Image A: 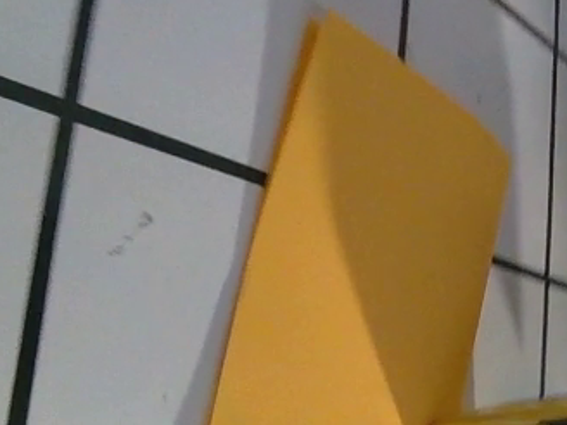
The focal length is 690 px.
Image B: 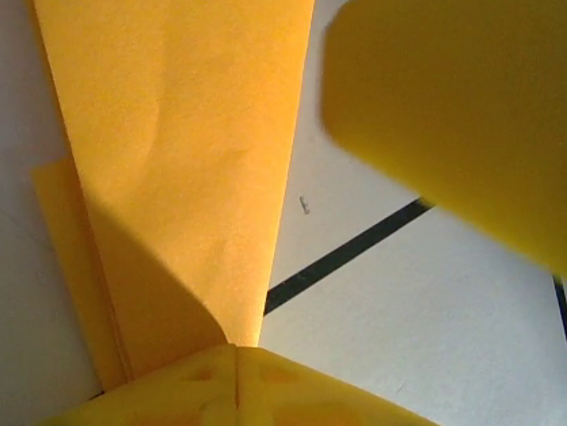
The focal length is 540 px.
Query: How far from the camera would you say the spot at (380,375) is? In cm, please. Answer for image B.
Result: 12.0 centimetres.
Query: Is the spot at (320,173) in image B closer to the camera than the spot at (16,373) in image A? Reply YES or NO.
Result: YES.
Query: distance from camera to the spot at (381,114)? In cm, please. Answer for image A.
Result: 20.8 centimetres.
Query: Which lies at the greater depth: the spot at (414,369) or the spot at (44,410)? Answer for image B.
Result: The spot at (414,369).
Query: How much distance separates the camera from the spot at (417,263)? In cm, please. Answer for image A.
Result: 21.2 centimetres.
